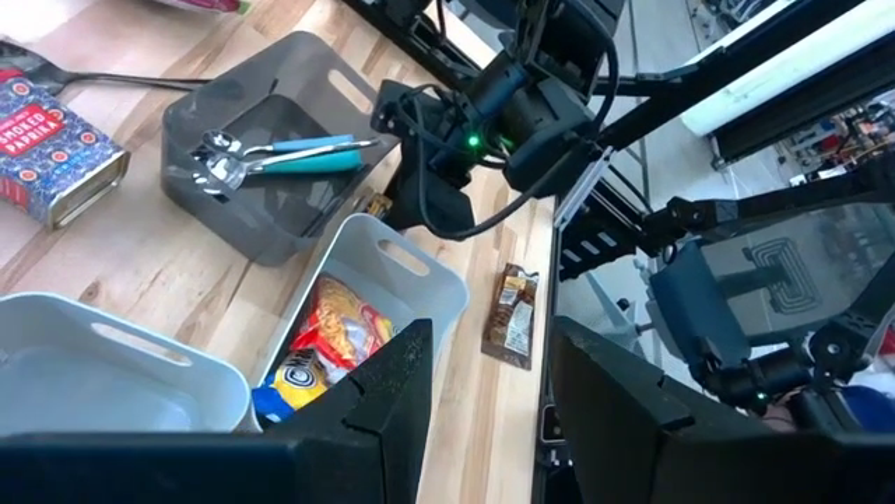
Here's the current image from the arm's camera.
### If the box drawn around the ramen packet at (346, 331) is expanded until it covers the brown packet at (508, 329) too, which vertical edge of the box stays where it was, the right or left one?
left

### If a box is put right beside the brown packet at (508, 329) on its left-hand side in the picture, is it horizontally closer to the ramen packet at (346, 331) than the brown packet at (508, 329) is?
yes

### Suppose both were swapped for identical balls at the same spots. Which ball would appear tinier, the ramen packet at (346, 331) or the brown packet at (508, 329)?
the brown packet

